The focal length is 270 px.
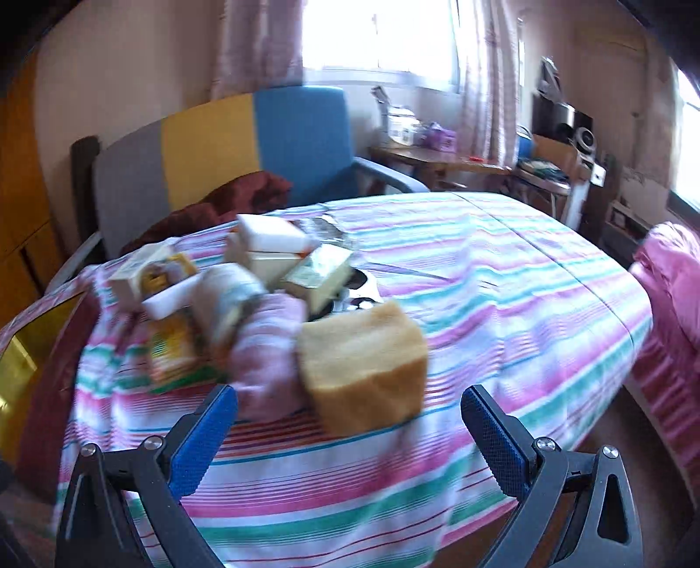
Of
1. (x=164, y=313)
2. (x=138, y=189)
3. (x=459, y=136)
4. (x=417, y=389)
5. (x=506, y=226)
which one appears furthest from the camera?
(x=459, y=136)

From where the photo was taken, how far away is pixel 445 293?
0.286 metres

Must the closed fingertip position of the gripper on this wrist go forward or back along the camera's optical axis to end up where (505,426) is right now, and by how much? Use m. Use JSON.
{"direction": "back", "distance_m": 0.054}

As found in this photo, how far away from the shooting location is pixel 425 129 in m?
1.184

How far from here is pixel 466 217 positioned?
0.473 m

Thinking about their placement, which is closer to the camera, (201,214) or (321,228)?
(321,228)

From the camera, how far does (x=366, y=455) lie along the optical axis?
15.4 centimetres

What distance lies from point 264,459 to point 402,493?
91 mm

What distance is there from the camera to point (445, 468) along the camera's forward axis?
14.2cm

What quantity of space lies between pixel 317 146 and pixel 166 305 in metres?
0.931

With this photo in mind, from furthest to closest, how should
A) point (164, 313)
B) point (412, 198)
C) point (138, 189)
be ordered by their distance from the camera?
point (138, 189)
point (412, 198)
point (164, 313)

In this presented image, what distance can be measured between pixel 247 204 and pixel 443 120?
1264mm

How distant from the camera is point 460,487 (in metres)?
0.130

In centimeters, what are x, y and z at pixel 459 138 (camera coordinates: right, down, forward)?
(60.8, -92.7, 118.3)

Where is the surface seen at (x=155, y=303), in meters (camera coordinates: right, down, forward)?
(-0.181, -0.003, 0.205)

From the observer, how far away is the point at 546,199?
1401mm

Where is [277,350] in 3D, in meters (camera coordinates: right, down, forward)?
(-0.047, 0.029, 0.173)

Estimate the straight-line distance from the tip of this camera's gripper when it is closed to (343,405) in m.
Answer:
0.024

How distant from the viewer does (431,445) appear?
0.156 m

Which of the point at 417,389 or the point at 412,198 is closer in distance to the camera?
the point at 417,389

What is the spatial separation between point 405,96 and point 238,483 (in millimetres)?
1625

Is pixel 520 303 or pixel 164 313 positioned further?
pixel 520 303

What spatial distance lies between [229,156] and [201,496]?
3.364 ft

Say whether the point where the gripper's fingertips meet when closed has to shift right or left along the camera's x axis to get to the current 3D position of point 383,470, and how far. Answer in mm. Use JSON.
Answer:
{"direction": "right", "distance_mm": 21}

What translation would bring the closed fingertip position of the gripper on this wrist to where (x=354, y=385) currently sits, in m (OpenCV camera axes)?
(0.002, 0.006, 0.010)

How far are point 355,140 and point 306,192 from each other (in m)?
0.474

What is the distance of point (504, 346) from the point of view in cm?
21.8
